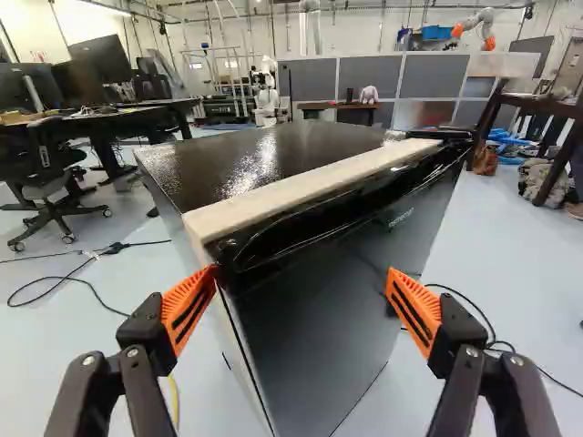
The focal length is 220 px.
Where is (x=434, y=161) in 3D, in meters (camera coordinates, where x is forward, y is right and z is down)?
(0.332, 0.207, -0.101)

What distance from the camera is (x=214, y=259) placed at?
15.5 cm

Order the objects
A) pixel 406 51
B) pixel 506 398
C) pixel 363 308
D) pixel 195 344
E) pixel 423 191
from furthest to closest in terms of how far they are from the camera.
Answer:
pixel 406 51 > pixel 195 344 > pixel 363 308 > pixel 423 191 > pixel 506 398

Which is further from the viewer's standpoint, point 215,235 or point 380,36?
point 380,36

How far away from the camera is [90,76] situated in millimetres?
1638

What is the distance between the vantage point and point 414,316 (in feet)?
0.454

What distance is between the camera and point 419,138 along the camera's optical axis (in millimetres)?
401

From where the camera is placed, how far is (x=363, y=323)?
392 mm

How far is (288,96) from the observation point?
2.959 meters

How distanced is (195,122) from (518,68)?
19.025 ft

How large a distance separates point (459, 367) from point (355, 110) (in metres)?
3.431

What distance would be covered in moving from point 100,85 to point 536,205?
12.170 feet

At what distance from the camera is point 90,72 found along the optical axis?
1626mm

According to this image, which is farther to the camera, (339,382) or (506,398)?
(339,382)

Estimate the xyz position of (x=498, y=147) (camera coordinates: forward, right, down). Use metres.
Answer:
(2.697, 2.517, -1.022)

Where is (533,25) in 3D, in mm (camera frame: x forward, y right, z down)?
(4626, 5419, -4713)

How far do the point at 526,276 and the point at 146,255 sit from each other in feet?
7.478

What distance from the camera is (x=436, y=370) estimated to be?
0.384ft

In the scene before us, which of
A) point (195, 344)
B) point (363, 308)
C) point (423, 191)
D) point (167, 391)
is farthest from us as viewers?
point (195, 344)

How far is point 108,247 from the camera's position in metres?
1.505

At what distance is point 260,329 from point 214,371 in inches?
31.93

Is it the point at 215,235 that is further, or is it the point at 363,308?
the point at 363,308

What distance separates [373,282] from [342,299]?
7.5 cm
